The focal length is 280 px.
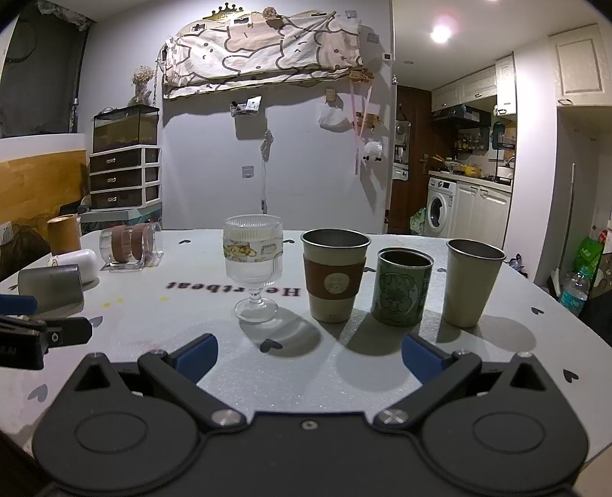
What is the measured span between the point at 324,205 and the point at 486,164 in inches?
92.89

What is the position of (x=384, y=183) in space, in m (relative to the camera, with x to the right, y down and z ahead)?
(0.350, -0.388, 1.297)

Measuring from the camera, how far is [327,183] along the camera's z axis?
4.274ft

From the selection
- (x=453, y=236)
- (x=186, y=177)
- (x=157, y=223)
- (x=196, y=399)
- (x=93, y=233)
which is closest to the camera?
(x=196, y=399)

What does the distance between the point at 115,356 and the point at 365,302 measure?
33.9 centimetres

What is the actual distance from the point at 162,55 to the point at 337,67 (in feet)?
2.973

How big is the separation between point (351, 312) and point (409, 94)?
138.02 inches

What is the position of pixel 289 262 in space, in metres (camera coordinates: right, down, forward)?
(-0.043, -0.003, 0.544)

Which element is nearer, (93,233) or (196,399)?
(196,399)

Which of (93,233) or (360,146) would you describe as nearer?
(93,233)

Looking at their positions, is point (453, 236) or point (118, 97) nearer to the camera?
point (118, 97)

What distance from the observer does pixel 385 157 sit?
4.087 ft

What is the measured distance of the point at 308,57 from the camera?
3.439 feet

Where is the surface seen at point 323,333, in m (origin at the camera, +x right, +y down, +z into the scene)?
(0.014, 0.082, 0.334)

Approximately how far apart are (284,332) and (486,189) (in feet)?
7.608

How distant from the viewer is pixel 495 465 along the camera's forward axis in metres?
0.035

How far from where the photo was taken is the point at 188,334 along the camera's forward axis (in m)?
0.311

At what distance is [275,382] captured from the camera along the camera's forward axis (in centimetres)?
25.3

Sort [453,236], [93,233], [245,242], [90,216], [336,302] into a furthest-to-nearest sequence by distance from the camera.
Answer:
[453,236] → [90,216] → [93,233] → [336,302] → [245,242]

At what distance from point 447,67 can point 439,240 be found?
94.02 inches

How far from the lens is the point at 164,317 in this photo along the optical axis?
13.44 inches

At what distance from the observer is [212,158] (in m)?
1.258

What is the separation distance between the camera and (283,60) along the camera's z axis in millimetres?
1050
